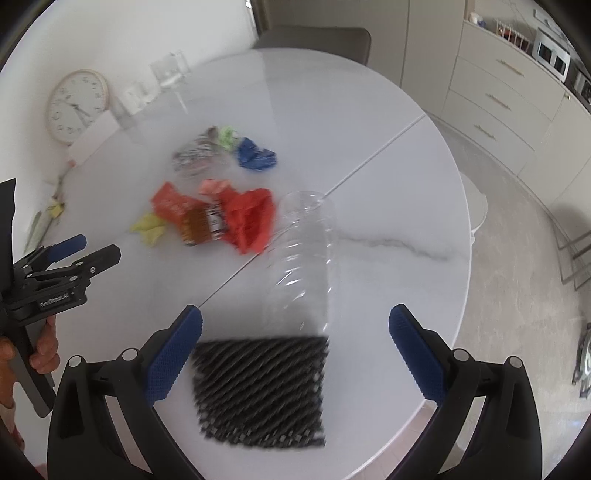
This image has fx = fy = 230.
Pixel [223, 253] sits 25cm from the camera.
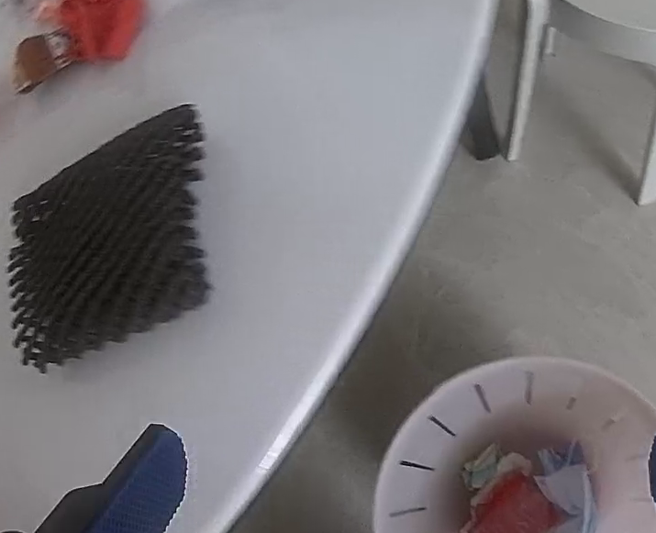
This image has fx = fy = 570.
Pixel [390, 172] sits 26cm from the camera.
